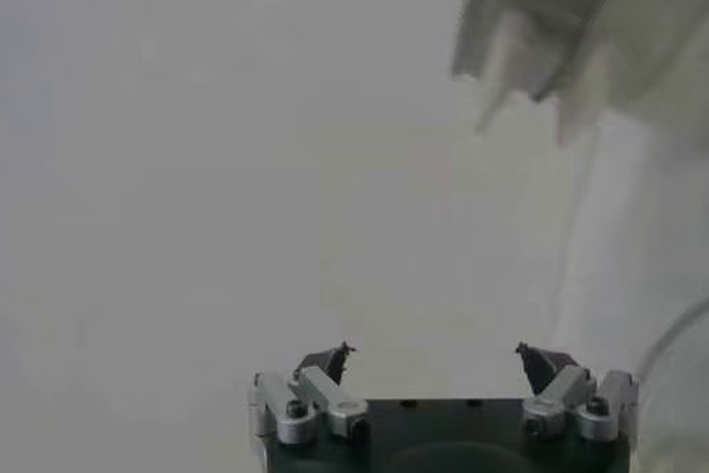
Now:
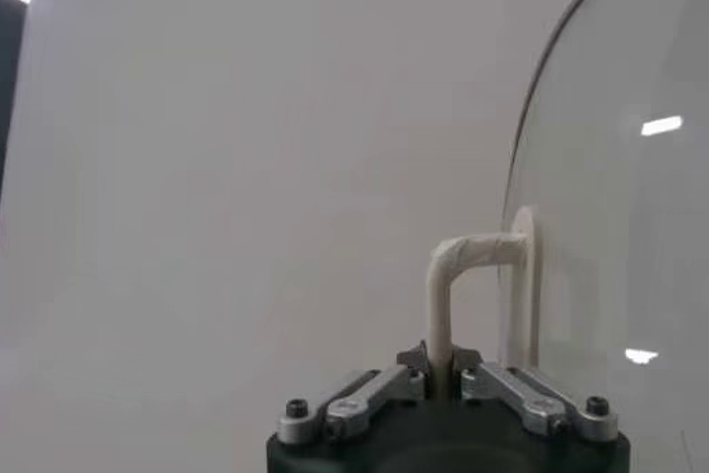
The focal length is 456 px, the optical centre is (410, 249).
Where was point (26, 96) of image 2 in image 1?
out of view
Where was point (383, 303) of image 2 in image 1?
[172, 171]
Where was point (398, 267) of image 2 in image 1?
[193, 143]
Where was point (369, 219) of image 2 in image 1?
[175, 96]
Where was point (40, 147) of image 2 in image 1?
out of view
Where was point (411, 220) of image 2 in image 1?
[213, 106]
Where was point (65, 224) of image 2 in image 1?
out of view
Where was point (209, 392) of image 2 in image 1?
out of view
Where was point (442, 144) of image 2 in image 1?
[255, 49]
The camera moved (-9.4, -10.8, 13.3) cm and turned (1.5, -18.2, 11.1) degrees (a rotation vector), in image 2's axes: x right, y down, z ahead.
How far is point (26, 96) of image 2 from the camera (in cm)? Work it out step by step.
Match in image 1: out of view, so can't triangulate
Depth ≈ 74.0 cm
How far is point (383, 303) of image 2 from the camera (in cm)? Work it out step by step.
Match in image 1: (172, 171)
Lens distortion: small
With the camera's turn undone = (172, 171) rotated by (-1.5, 18.2, -11.1) degrees = (327, 220)
Parallax in y = 220 − 303 = -83 px
Pixels from centre = 220 − 249 = -29 px
Depth = (focal length × move down − pixels from centre × move ahead) ÷ parallax = (456 × (-10.8) − (-29) × 13.3) ÷ (-83) = (-4924.8 − (-385.7)) ÷ (-83) = -4539.1 ÷ (-83) = 54.7 cm
